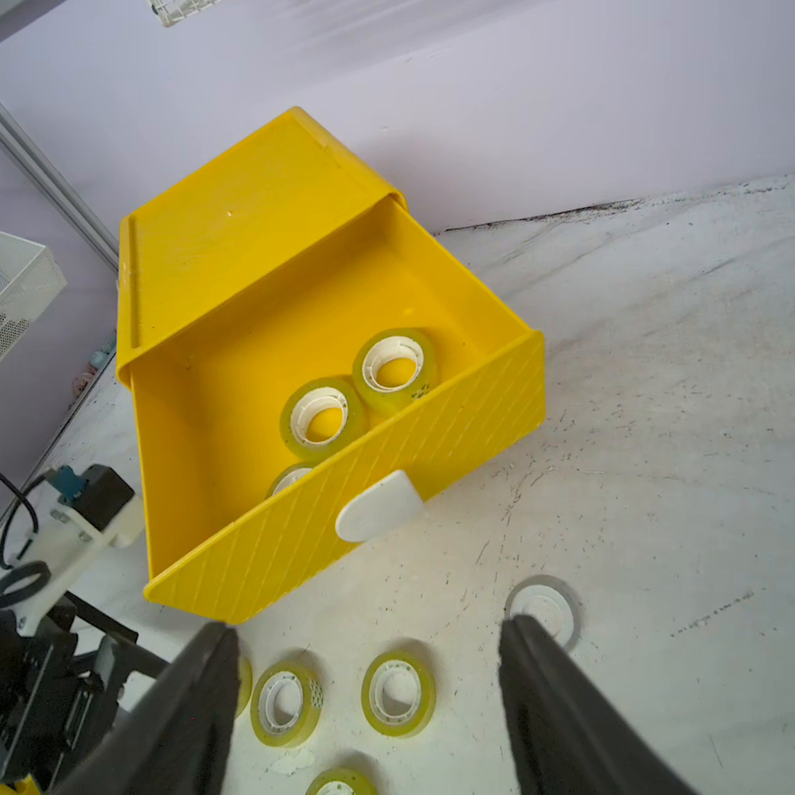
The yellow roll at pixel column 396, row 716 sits 300 millimetres from the camera.
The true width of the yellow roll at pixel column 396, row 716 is 50 millimetres.
